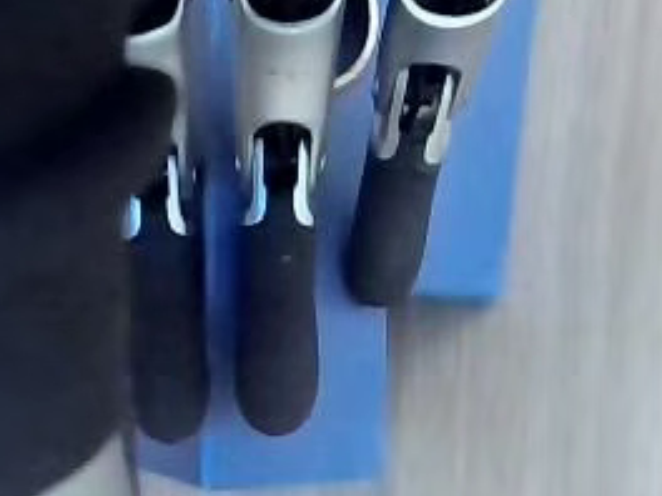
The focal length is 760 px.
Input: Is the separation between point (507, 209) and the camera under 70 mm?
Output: No
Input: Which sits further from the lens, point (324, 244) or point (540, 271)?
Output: point (540, 271)
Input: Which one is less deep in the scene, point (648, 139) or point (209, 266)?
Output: point (209, 266)
